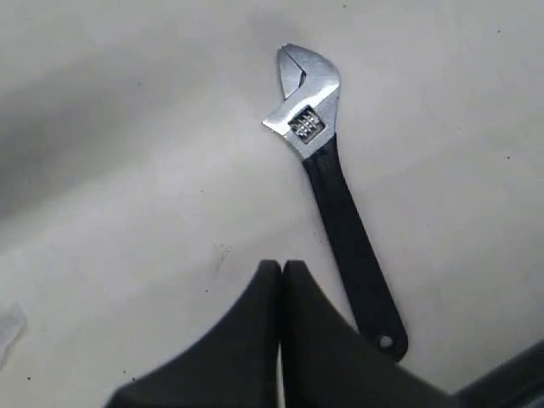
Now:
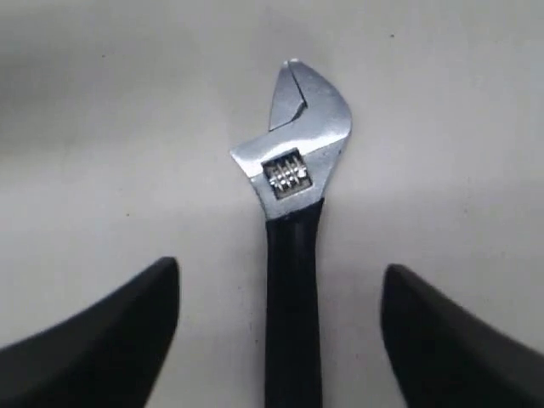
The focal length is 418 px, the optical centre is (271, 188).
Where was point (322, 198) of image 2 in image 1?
[335, 133]
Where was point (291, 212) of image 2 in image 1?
[318, 149]
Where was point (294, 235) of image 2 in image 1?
[326, 163]
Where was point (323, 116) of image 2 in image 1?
[318, 77]
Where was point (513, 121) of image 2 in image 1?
[441, 44]
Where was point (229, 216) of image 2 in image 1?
[276, 166]
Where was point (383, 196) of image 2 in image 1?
[374, 119]
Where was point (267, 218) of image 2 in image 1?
[302, 158]
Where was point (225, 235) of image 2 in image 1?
[277, 179]
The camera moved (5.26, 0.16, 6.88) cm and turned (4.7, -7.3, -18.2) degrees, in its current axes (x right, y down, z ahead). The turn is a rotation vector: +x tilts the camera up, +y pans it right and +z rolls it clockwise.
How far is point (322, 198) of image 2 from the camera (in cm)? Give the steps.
Match in image 1: (335, 133)
Lens distortion: small
Corrected for the turn = (335, 133) rotated by (-4.7, 7.3, 18.2) degrees = (399, 198)
Disparity in x = 399 - 322 = 77 px
Pixels from centre = 399 - 271 = 128 px
Depth = (focal length * move right - pixels from centre * move ahead) / disparity = (418 * 5.26 - 128 * 6.88) / 77 = (2198.68 - 880.64) / 77 = 1318.04 / 77 = 17.1 cm
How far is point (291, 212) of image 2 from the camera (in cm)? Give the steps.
Match in image 1: (318, 149)
Lens distortion: small
Corrected for the turn = (318, 149) rotated by (-4.7, 7.3, 18.2) degrees = (377, 208)
Disparity in x = 377 - 291 = 86 px
Pixels from centre = 377 - 271 = 106 px
Depth = (focal length * move right - pixels from centre * move ahead) / disparity = (418 * 5.26 - 106 * 6.88) / 86 = (2198.68 - 729.28) / 86 = 1469.4 / 86 = 17.1 cm
